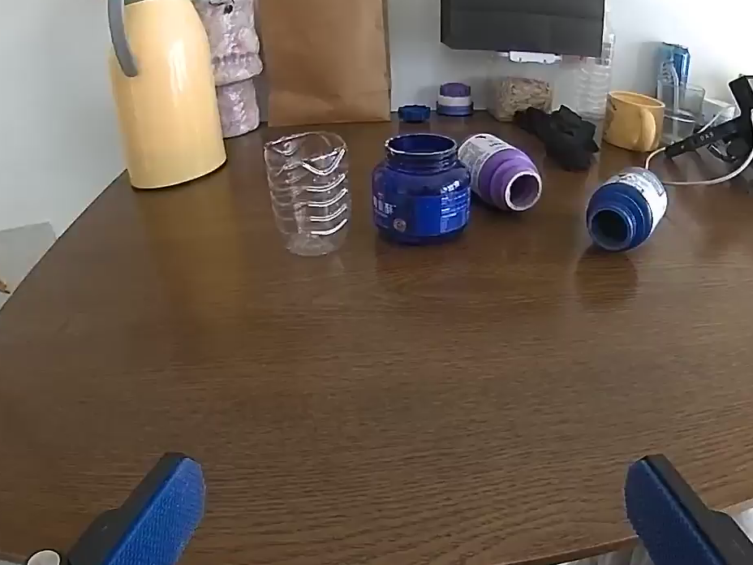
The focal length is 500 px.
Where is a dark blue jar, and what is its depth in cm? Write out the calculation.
Pixel: (418, 185)
Edge pixels: (372, 188), (469, 188)
Apparent size = 469 − 372 = 97 px
True size ≈ 8.1 cm
Depth = focal length × true size ÷ apparent size = 500 × 8.1 ÷ 97 = 41.8 cm
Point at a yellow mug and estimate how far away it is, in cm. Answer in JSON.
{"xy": [634, 119], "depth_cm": 64.1}
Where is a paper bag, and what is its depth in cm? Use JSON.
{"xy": [324, 24], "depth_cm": 68.1}
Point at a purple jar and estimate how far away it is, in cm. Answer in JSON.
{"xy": [504, 174], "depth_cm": 44.7}
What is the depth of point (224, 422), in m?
0.274
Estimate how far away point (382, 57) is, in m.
0.724
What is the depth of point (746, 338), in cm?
32.7
